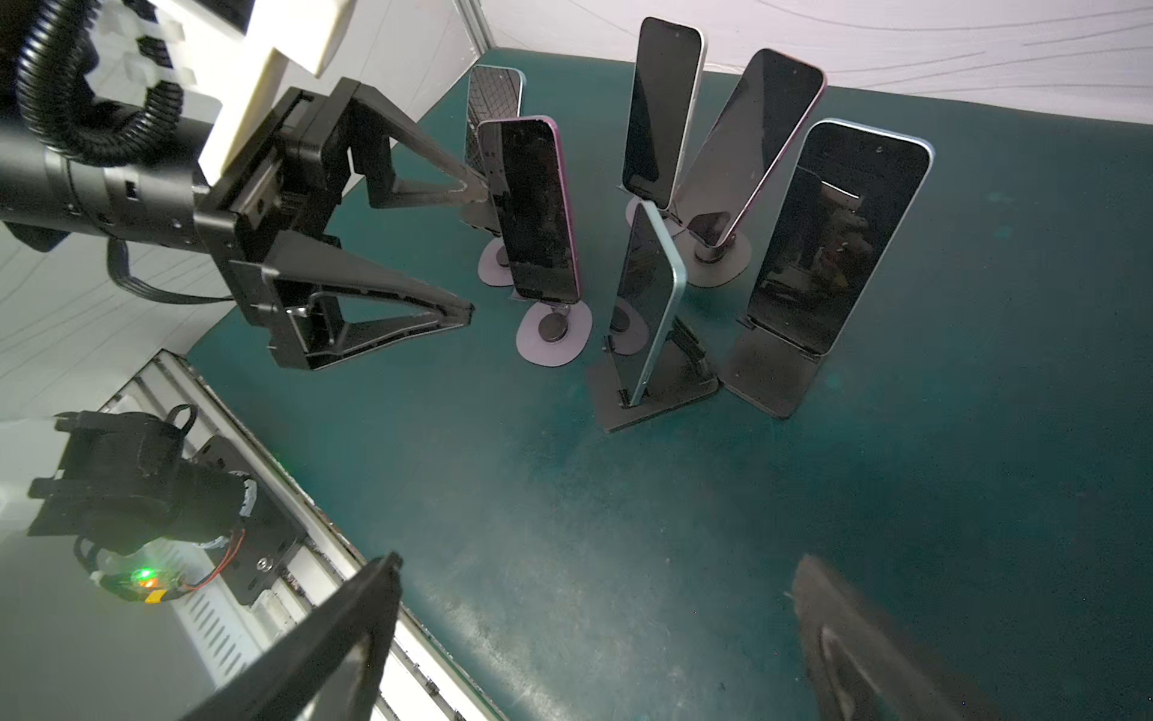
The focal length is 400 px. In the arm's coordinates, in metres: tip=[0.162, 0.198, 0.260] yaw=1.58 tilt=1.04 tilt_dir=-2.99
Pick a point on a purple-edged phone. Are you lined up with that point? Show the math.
Purple-edged phone: at (536, 206)
Going straight down, the gripper lands at: (670, 604)
Error right in the picture ≈ -0.071 m
Error up in the picture ≈ 0.259 m
Picture right, in the arm's axes = (cos(yaw), sin(yaw)) = (cos(1.58), sin(1.58)) = (-0.009, 1.000)
Picture up, in the arm's axes = (-sin(yaw), cos(yaw)) = (-1.000, -0.009)
Move = error right · picture right + error up · picture up = -0.071 · (-0.009, 1.000) + 0.259 · (-1.000, -0.009) = (-0.258, -0.073) m
Goal = tip + move = (0.162, 0.198) + (-0.258, -0.073) = (-0.096, 0.125) m
Distance to move = √((-0.258)² + (-0.073)²) = 0.268 m
Lined up (within 0.02 m)? 0.268 ≥ 0.02, so no
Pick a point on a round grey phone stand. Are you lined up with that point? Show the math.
Round grey phone stand: at (556, 331)
Going straight down, the gripper lands at: (670, 604)
Error right in the picture ≈ -0.096 m
Error up in the picture ≈ 0.236 m
Picture right, in the arm's axes = (cos(yaw), sin(yaw)) = (cos(1.58), sin(1.58)) = (-0.009, 1.000)
Picture up, in the arm's axes = (-sin(yaw), cos(yaw)) = (-1.000, -0.009)
Move = error right · picture right + error up · picture up = -0.096 · (-0.009, 1.000) + 0.236 · (-1.000, -0.009) = (-0.235, -0.098) m
Goal = tip + move = (0.162, 0.198) + (-0.235, -0.098) = (-0.073, 0.100) m
Distance to move = √((-0.235)² + (-0.098)²) = 0.255 m
Lined up (within 0.02 m)? 0.255 ≥ 0.02, so no
